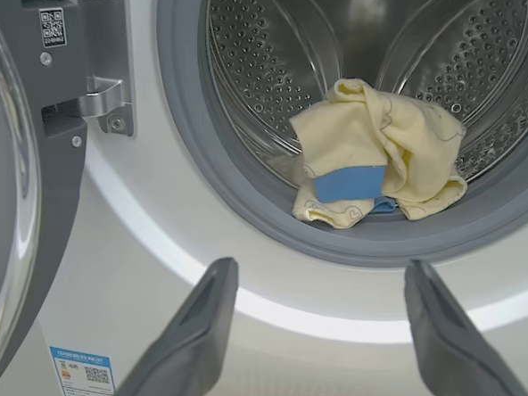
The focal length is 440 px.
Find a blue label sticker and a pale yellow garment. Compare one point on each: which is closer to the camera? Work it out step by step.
Blue label sticker: pixel (83, 368), depth ≈ 47.8 cm
Pale yellow garment: pixel (365, 127), depth ≈ 39.3 cm
Depths: 39.3 < 47.8
Answer: pale yellow garment
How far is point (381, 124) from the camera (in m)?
0.39
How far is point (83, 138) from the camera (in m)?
0.29
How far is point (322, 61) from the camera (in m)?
0.65
